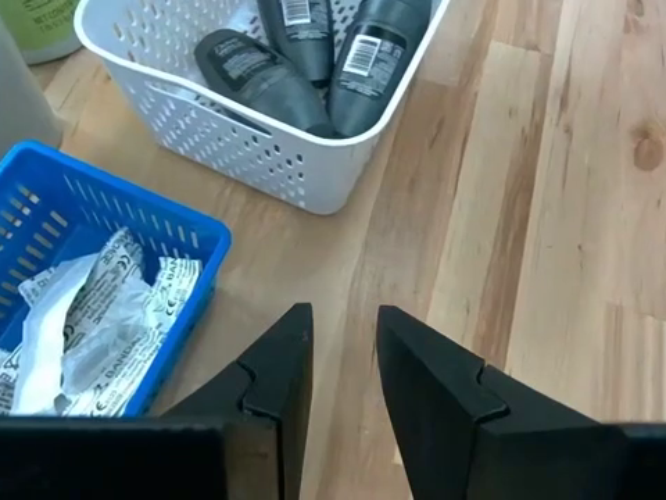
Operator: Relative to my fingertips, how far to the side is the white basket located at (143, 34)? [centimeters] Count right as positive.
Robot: -9.7
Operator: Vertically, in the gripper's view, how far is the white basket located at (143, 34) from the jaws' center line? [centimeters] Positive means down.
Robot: -8.4
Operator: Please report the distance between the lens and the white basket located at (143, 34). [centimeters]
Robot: 23.7
